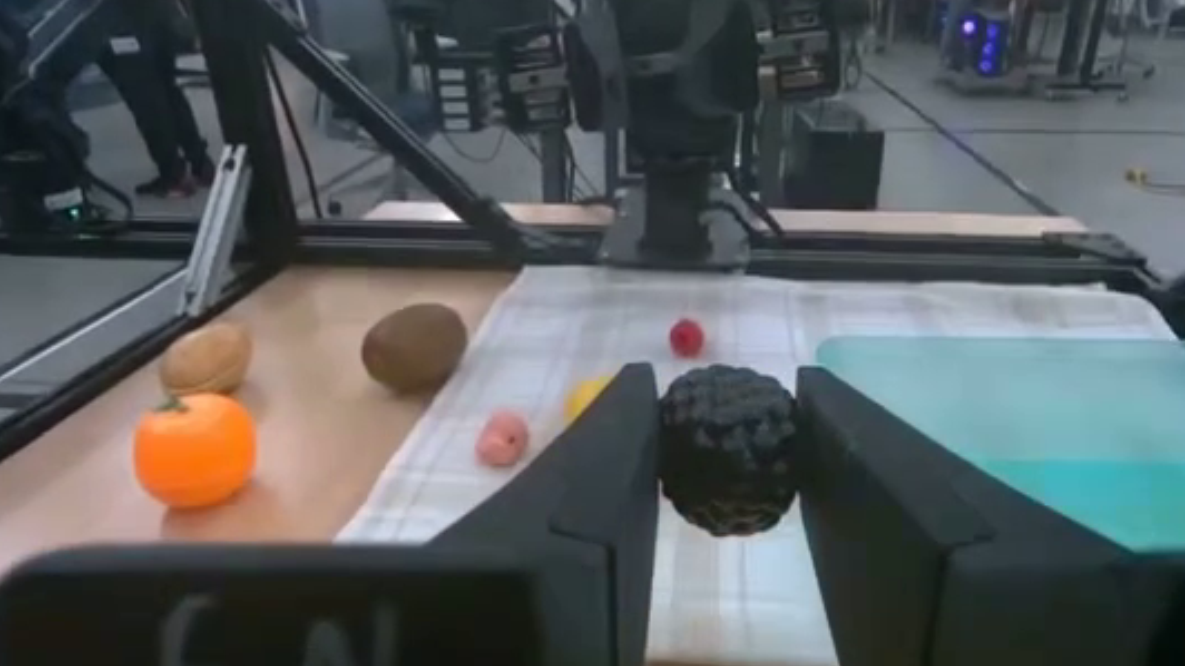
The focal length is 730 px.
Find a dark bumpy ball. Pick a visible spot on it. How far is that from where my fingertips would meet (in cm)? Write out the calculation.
Where the fingertips would meet: pixel (719, 420), depth ≈ 10.9 cm
Dark bumpy ball: pixel (725, 446), depth ≈ 9.4 cm
Forward = object depth - fingertip depth = 9.4 - 10.9 = -1.5 cm
Right of the fingertips ≈ -0.1 cm
Down from the fingertips ≈ 0.1 cm
Distance = sqrt(forward^2 + right^2 + down^2) = sqrt((-1.5)^2 + (-0.1)^2 + 0.1^2) = 1.5 cm
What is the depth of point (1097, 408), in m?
0.373
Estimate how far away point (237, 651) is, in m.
0.036
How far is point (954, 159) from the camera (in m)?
3.874
